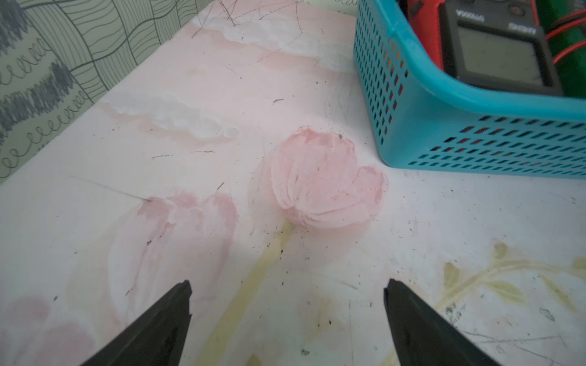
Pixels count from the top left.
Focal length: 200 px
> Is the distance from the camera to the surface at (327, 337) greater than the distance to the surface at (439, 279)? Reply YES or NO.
NO.
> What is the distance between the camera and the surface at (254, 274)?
0.148 meters.
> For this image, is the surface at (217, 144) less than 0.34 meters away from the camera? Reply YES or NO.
YES.
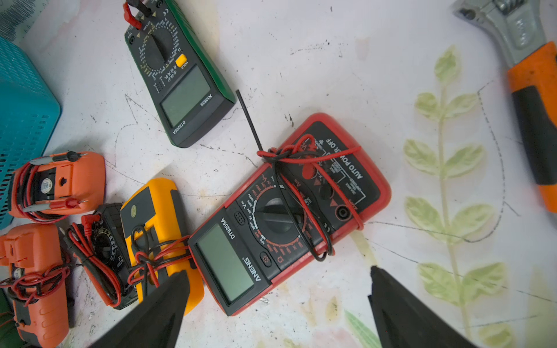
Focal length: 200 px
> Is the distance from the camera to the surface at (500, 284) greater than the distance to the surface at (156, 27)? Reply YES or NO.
NO.
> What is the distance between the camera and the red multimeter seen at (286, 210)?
0.153 meters.
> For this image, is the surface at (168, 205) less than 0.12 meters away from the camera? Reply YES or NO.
NO.
